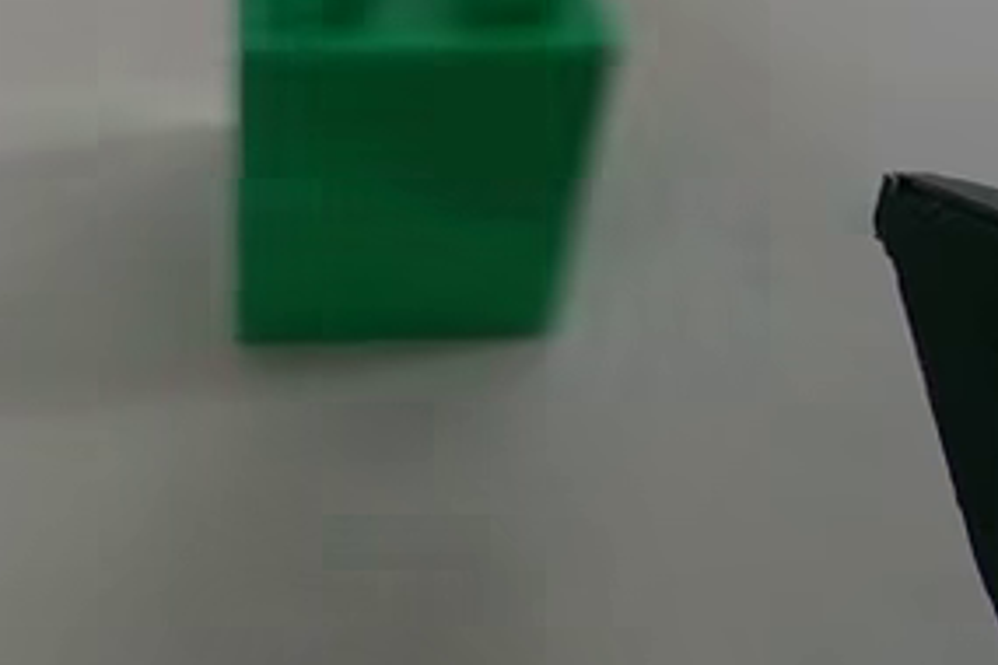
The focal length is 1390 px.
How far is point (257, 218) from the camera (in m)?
0.125
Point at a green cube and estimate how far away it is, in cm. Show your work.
Pixel: (421, 82)
Edge pixels: (237, 79), (612, 76)
Size in pixels = sqrt((612 - 237)^2 + (79 - 76)^2) = 375 px
Physical size: about 3.1 cm
Depth = focal length * physical size / size in pixels = 1390 * 3.1 / 375 = 11.5 cm
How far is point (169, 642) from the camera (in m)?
0.108
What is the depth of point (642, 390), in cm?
13.0
